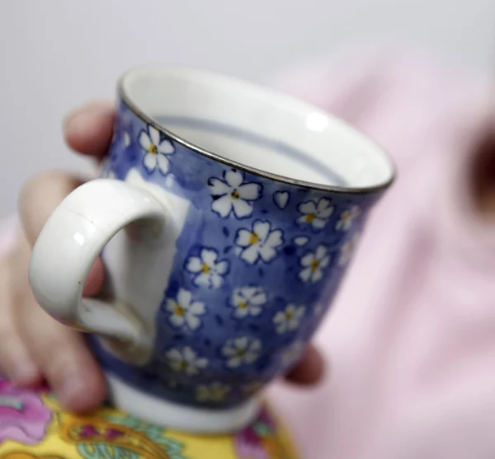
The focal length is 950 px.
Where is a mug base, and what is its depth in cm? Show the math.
Position in the image: (181, 412)
Edges: (111, 399), (253, 420)
Apparent size = √((253 - 111)² + (420 - 399)²) = 144 px
True size ≈ 4.7 cm
Depth = focal length · true size / apparent size = 950 · 4.7 / 144 = 31.0 cm
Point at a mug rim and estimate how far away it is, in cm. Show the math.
Position in the image: (241, 166)
Edges: (117, 84), (392, 180)
Apparent size = √((392 - 117)² + (180 - 84)²) = 291 px
True size ≈ 8.3 cm
Depth = focal length · true size / apparent size = 950 · 8.3 / 291 = 27.1 cm
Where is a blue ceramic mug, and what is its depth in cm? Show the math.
Position in the image: (208, 242)
Edges: (124, 408), (285, 96)
Apparent size = √((285 - 124)² + (408 - 96)²) = 351 px
True size ≈ 10.4 cm
Depth = focal length · true size / apparent size = 950 · 10.4 / 351 = 28.1 cm
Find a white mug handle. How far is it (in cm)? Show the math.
Position in the image: (82, 251)
Edges: (72, 325), (105, 179)
Apparent size = √((105 - 72)² + (325 - 179)²) = 150 px
True size ≈ 4.0 cm
Depth = focal length · true size / apparent size = 950 · 4.0 / 150 = 25.3 cm
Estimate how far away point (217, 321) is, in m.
0.282
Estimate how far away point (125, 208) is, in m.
0.256
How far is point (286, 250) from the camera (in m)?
0.276
